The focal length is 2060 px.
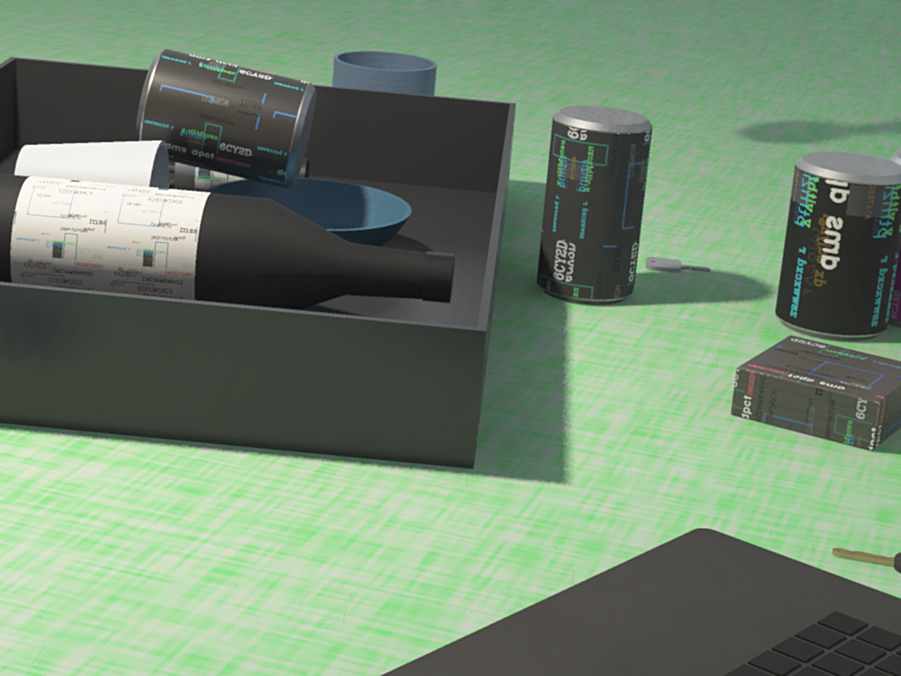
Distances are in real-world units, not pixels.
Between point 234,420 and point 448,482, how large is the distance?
11.6 centimetres

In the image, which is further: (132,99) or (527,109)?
(527,109)

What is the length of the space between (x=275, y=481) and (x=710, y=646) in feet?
0.860

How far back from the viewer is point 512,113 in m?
1.568

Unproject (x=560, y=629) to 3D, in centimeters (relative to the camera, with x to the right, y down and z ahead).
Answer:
(4.6, 12.2, 86.1)

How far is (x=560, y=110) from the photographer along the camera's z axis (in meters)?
1.356

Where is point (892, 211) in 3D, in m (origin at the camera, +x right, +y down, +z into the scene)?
(0.282, -0.080, 1.309)

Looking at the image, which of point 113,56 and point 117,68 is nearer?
point 117,68

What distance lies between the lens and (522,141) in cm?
183.4

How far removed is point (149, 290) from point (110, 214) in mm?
51

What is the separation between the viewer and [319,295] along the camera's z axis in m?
1.236

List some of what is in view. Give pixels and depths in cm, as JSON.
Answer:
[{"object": "can", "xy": [227, 117], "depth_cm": 137.2}, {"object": "bottle", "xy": [195, 247], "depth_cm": 121.3}]

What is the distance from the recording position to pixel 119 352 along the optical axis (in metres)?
1.053

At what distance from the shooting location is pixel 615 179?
1.334 meters

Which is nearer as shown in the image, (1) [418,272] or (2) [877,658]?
(2) [877,658]

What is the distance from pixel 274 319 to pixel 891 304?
501mm

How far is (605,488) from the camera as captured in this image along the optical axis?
41.39 inches

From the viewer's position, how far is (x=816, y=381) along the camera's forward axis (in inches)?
45.33
